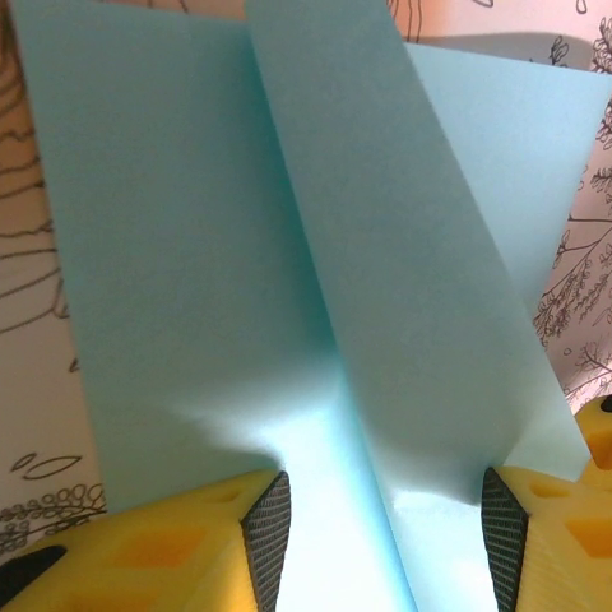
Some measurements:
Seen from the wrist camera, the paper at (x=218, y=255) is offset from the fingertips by 2.2 cm left.
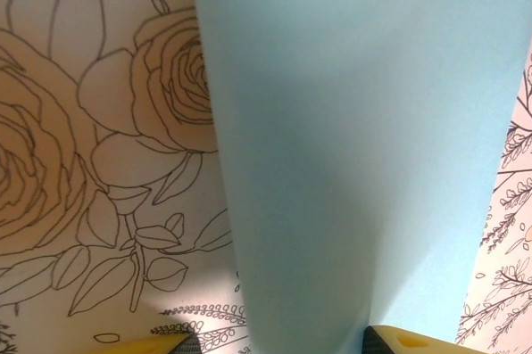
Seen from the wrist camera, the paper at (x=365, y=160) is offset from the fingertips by 2.1 cm right.
